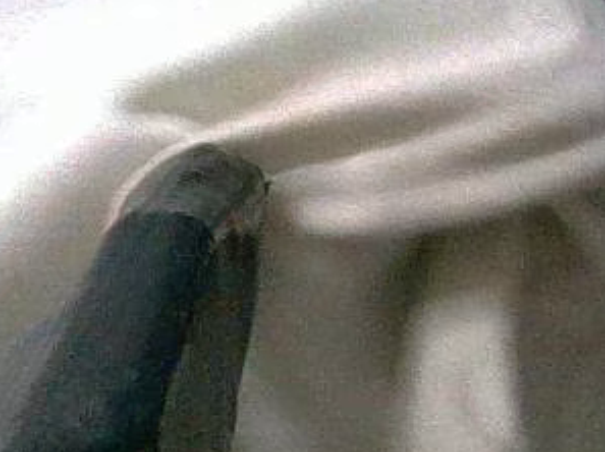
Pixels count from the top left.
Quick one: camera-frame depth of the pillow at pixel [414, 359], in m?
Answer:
0.120
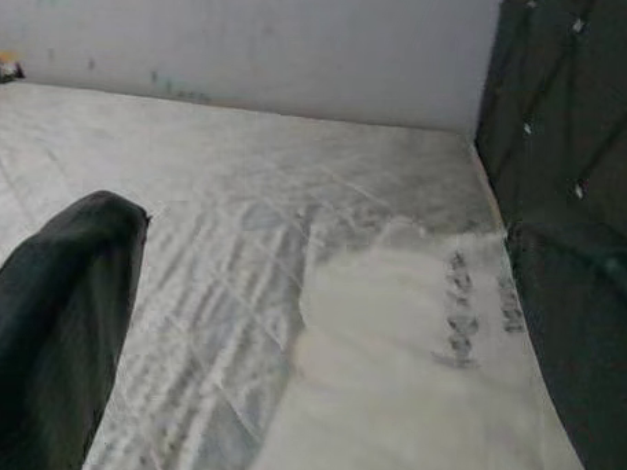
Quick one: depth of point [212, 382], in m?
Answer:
0.606
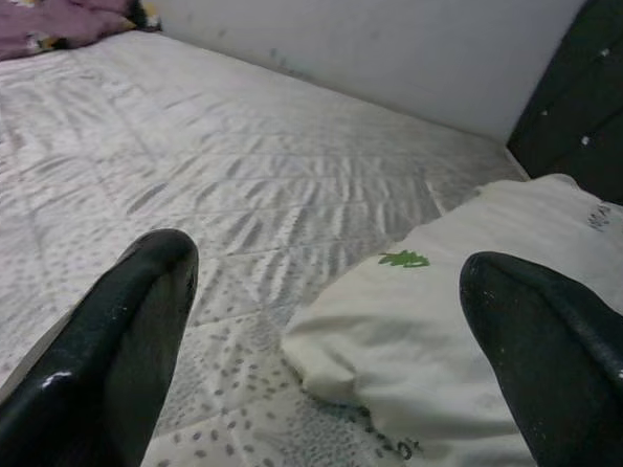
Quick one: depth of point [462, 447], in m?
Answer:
0.320
